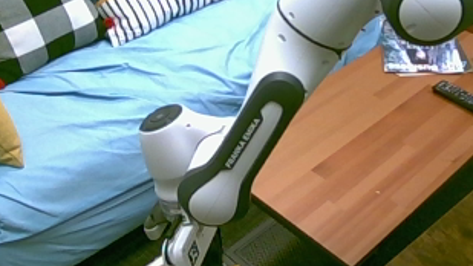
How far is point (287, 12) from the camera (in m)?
0.780
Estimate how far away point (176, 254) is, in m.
0.908
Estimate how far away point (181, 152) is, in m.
0.886
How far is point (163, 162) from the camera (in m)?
0.886
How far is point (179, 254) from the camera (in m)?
0.907
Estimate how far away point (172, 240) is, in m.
0.909
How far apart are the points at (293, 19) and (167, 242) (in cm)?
39.1
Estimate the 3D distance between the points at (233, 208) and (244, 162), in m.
0.069
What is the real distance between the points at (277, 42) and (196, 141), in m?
0.222
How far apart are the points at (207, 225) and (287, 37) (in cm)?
39.1
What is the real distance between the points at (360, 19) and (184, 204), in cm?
39.7
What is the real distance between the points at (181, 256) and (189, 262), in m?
0.025
